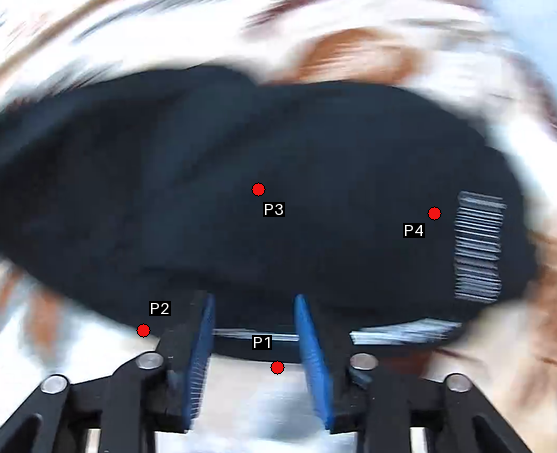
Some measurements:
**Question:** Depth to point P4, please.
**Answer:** approx. 16.0 centimeters

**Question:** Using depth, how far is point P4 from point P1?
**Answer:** approx. 11.9 centimeters

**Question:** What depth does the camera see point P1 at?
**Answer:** approx. 16.5 centimeters

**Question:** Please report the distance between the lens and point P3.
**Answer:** approx. 16.5 centimeters

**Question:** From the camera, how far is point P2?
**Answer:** approx. 16.0 centimeters

